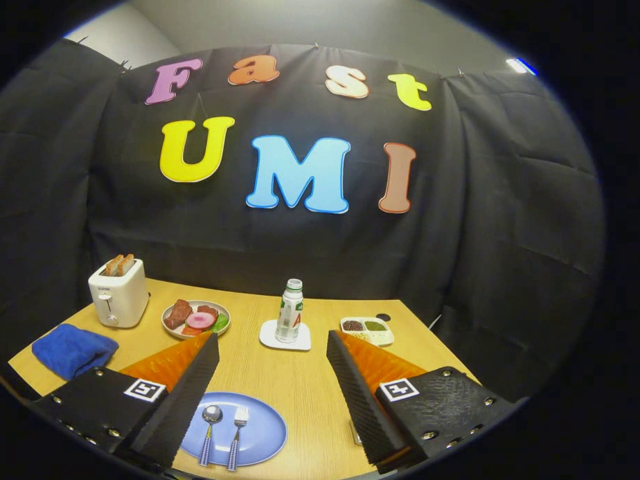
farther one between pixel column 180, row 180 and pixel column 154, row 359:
pixel column 180, row 180
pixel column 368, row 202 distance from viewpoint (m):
0.664
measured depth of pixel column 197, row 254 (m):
0.622
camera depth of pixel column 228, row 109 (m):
0.543
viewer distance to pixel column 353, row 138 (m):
0.619
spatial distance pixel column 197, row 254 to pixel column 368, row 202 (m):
0.554
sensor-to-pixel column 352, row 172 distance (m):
0.633
